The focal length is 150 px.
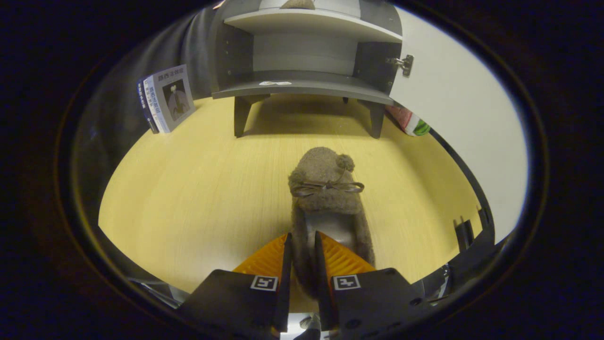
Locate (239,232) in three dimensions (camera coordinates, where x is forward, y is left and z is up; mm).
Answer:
(185, 90, -88)

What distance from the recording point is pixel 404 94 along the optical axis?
21.2 cm

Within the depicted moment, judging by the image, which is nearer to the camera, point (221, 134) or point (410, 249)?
point (410, 249)

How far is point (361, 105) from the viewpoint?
54.5 centimetres

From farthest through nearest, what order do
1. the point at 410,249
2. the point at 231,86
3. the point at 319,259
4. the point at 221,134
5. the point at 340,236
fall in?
the point at 221,134 > the point at 231,86 > the point at 410,249 > the point at 340,236 > the point at 319,259

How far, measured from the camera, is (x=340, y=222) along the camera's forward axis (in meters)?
0.149

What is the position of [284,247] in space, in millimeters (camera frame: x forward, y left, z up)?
(119, 19, -70)

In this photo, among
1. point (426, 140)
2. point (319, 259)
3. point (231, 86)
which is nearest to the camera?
point (319, 259)

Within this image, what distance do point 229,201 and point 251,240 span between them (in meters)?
0.079

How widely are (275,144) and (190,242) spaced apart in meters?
0.267

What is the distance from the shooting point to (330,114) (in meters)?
0.441

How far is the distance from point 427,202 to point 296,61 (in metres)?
0.615

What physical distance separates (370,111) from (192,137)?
47.3 cm

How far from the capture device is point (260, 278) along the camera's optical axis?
6.7 cm

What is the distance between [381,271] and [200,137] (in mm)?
442

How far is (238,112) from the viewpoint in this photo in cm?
28.1

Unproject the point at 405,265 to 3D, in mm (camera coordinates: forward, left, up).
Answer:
(164, -155, -160)

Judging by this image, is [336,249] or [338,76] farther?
[338,76]

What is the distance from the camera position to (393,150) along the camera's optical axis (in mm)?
348

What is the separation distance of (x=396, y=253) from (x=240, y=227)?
236mm

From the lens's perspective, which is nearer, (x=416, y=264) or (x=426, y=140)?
(x=416, y=264)

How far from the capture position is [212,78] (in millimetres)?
174

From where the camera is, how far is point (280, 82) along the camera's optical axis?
243 millimetres
